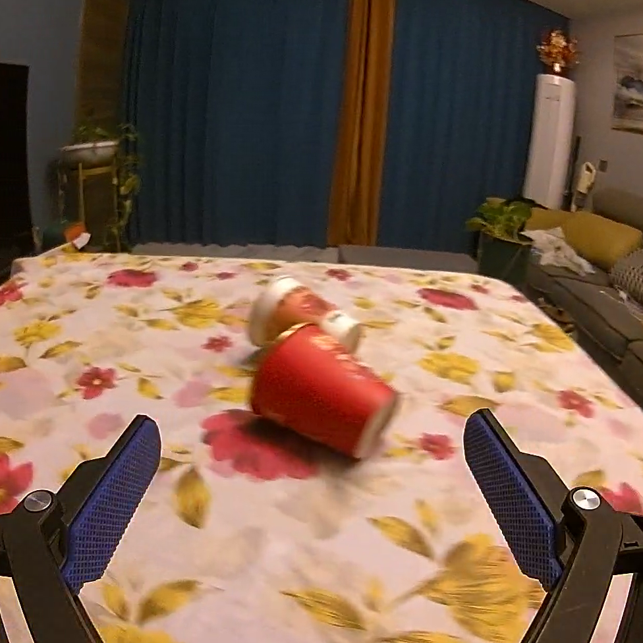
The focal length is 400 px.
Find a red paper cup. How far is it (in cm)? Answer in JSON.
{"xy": [308, 385], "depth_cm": 24.5}
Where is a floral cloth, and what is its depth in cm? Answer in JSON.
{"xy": [279, 591], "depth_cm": 16.1}
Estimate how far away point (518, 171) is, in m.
2.878
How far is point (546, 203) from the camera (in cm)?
269.1
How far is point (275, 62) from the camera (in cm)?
248.9
